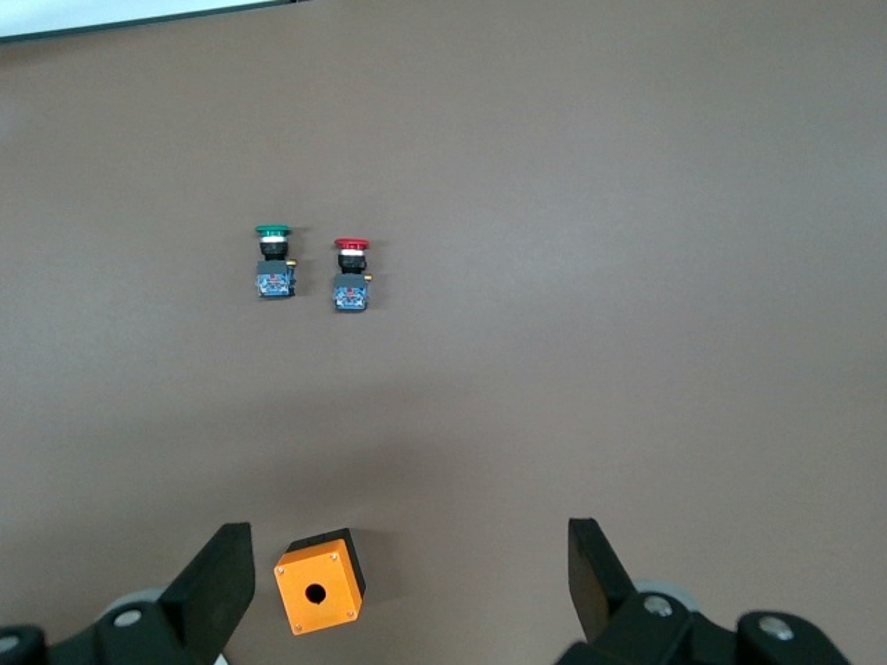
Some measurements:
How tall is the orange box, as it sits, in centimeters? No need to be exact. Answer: 6
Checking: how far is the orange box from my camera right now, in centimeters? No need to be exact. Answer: 56
